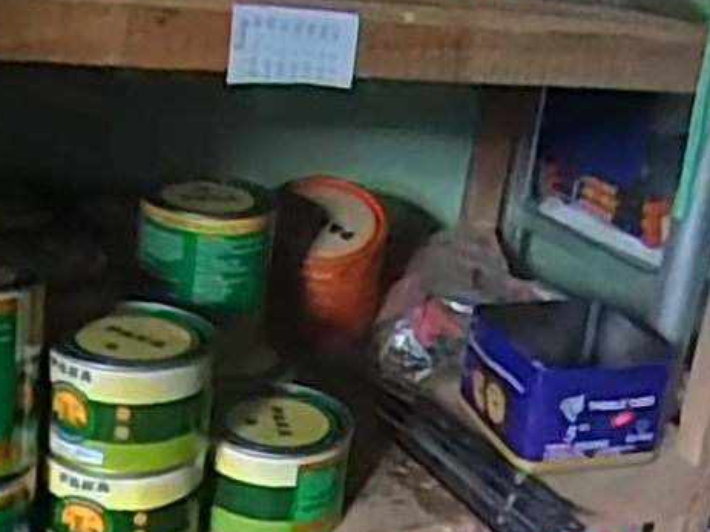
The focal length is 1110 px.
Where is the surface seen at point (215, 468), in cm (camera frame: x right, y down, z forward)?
(-9.1, 13.2, 72.4)

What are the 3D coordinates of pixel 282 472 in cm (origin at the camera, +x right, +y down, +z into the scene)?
(-4.6, 13.3, 71.6)

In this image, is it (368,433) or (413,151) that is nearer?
(368,433)

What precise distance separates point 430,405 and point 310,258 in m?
0.165

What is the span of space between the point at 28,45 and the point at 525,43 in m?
0.298

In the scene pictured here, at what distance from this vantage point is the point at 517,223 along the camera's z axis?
122.4 centimetres

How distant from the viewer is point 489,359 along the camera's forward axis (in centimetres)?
89.8

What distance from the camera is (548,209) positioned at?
3.821ft

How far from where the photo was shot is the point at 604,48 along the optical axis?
0.694 metres

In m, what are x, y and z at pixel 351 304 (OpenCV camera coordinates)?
(-0.003, 0.034, 0.978)

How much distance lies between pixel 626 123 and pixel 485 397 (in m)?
0.411

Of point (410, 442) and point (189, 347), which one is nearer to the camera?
point (189, 347)

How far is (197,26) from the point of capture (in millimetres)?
571

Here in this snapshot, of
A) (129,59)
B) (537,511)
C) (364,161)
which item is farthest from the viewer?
(364,161)

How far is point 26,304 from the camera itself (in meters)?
0.641

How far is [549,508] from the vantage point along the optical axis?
83.3 centimetres

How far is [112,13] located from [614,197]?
0.660 metres

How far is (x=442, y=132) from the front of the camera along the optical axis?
3.738 feet

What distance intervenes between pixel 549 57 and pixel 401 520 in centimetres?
33.8

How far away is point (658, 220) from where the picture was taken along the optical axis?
3.391 feet

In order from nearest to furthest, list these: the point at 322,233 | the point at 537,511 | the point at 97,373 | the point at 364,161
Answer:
the point at 97,373 < the point at 537,511 < the point at 322,233 < the point at 364,161

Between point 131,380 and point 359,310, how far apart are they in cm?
36.5

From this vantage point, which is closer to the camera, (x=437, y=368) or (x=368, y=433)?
(x=368, y=433)
